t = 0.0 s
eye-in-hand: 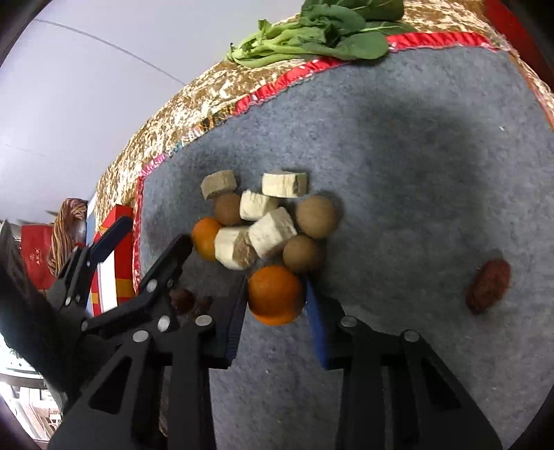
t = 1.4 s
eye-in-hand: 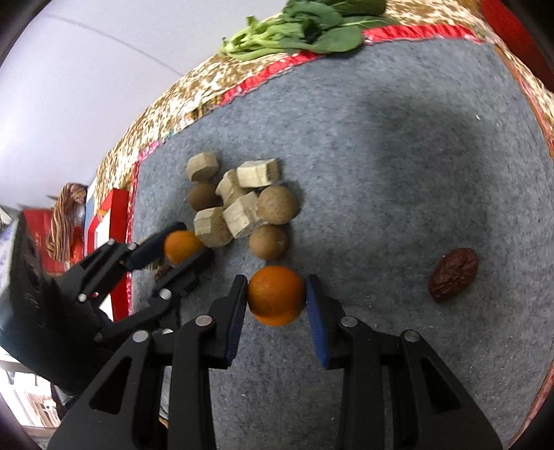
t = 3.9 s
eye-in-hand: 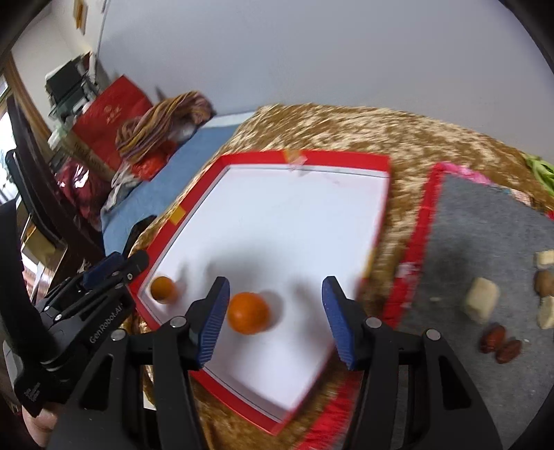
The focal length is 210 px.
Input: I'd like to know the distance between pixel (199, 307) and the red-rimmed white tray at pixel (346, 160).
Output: roughly 0.212 meters
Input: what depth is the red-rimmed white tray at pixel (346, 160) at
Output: roughly 0.225 meters
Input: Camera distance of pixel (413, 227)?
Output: roughly 0.160 meters
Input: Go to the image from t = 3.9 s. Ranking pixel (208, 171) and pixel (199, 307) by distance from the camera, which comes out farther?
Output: pixel (208, 171)
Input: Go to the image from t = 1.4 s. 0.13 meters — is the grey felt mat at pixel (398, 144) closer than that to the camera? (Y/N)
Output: Y
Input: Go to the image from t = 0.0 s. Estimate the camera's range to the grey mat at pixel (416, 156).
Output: roughly 0.091 meters
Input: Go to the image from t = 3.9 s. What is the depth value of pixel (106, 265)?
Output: roughly 0.159 meters
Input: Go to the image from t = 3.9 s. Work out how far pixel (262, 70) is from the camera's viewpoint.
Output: roughly 0.361 meters
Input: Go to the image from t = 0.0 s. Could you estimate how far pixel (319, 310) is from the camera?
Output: roughly 0.086 meters
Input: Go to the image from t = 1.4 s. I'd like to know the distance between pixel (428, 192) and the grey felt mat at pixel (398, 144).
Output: roughly 0.030 meters
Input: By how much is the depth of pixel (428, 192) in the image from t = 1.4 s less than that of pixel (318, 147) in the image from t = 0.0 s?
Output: 0.035 meters
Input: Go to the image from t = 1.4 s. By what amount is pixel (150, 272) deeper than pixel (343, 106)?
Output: roughly 0.095 meters
